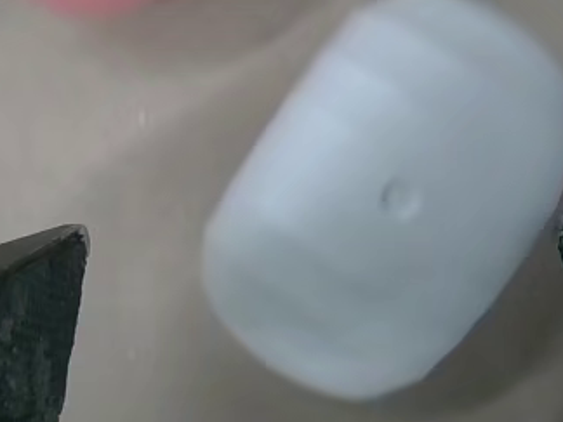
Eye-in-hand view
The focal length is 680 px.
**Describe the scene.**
A smooth, white, rounded object with a small round dimple lies at an angle on a plain greyish-beige surface. Dark gripper parts show at the left and right edges, and part of something blurry and pink is visible at the top left.

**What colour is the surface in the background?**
Greyish beige

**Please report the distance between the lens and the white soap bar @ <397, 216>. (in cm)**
~9.0 centimetres

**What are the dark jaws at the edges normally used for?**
They are used for gripping and picking up objects.

